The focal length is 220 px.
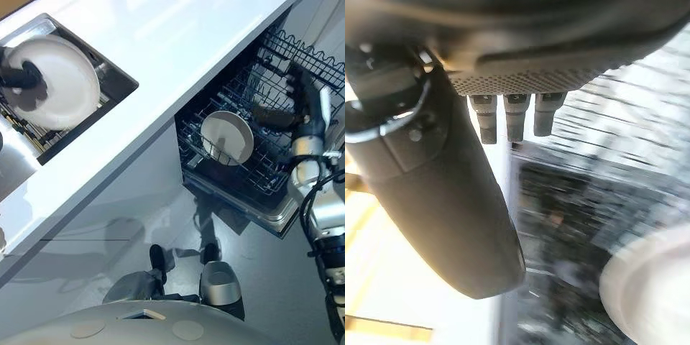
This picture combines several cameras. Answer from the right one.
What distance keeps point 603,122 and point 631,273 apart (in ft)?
1.241

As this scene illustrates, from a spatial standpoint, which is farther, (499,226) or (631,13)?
(499,226)

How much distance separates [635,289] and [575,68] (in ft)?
0.830

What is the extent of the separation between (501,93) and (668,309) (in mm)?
275

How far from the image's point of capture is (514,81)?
0.074 meters

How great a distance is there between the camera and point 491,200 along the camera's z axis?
0.067m

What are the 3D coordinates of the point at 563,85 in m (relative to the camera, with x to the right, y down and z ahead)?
(0.016, -0.030, 0.079)

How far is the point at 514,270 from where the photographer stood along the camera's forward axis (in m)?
0.085

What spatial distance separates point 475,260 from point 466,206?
0.075ft

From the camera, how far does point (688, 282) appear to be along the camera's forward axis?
222 millimetres

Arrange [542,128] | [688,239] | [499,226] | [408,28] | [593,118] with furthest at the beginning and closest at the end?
[593,118] → [688,239] → [542,128] → [499,226] → [408,28]

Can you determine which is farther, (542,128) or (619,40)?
(542,128)

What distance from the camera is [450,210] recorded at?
60mm

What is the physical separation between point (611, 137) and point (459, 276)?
543 millimetres

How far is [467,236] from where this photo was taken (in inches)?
2.62

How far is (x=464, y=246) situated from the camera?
6.8cm

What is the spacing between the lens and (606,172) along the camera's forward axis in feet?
1.874

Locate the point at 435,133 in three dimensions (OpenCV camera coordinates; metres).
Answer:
(-0.020, -0.009, 0.051)

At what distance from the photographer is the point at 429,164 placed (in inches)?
2.07

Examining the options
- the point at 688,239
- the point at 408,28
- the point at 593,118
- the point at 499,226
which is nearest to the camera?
the point at 408,28

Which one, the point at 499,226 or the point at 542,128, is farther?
the point at 542,128

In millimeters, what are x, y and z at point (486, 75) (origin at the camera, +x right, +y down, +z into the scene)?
(-10, -30, 66)
